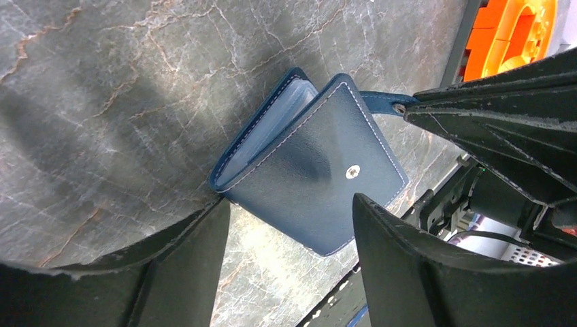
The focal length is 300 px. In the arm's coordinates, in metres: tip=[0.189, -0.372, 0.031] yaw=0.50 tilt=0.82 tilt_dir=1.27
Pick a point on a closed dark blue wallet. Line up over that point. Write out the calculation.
Closed dark blue wallet: pixel (313, 178)
Spot straight below the gripper: (289, 201)
Offset right in the image ≈ 0.010 m
Offset up in the image ≈ 0.013 m
Image right, in the arm's axes = (cos(yaw), sin(yaw)) = (cos(0.50), sin(0.50)) = (0.878, 0.479)
Image up, in the arm's axes = (-sin(yaw), cos(yaw)) = (-0.479, 0.878)
Move = offset right × image right + offset up × image up = 0.010 × (0.878, 0.479) + 0.013 × (-0.479, 0.878) = (0.003, 0.016) m
Target = tip + move = (0.189, -0.372) + (0.003, 0.016) = (0.192, -0.356) m
Distance to move = √(0.003² + 0.016²) = 0.016 m
Already lined up (within 0.02 m)? 0.016 < 0.02, so yes
